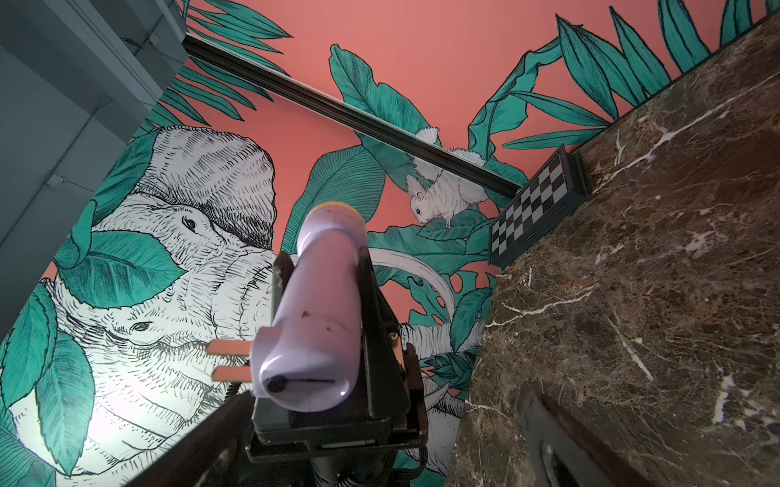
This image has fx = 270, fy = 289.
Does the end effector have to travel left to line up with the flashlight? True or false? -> True.
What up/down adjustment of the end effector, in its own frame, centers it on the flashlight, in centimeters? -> 2.2 up
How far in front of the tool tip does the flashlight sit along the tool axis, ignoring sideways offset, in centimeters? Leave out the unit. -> 2.5
